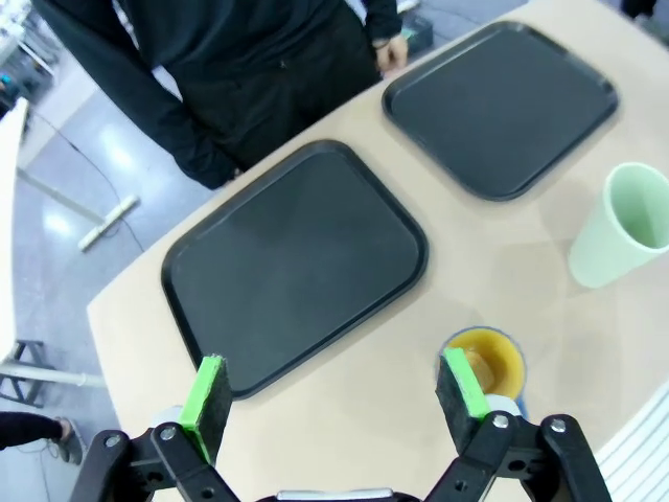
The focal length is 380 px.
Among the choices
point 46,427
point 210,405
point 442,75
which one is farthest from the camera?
point 46,427

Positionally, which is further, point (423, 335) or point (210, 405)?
point (423, 335)

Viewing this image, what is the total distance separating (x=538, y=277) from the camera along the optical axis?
406 millimetres

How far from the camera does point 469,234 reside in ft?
1.47

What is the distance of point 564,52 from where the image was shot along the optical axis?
19.21 inches

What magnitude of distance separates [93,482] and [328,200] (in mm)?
468

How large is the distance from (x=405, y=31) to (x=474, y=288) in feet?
5.52

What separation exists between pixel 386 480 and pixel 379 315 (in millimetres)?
197

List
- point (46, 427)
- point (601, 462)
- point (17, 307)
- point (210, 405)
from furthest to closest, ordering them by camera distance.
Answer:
1. point (17, 307)
2. point (46, 427)
3. point (601, 462)
4. point (210, 405)

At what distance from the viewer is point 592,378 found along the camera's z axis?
34.9cm

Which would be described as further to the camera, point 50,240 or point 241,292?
point 50,240

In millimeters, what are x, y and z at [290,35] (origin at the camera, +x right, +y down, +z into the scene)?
(-68, -344, 514)

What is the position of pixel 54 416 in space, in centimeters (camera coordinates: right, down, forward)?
(-157.7, 89.9, 158.4)

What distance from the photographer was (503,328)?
0.40 meters

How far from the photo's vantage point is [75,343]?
1.69m

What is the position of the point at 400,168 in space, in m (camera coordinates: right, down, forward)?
(0.092, -0.121, 0.503)

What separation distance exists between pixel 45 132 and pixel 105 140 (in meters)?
0.98

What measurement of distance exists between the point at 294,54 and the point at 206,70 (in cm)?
14.3

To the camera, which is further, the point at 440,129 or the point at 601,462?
the point at 440,129

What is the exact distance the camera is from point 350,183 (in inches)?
20.16

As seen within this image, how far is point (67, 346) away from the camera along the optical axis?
1.71 metres

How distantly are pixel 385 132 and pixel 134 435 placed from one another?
0.59 m

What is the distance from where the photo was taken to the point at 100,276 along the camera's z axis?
177.7 centimetres
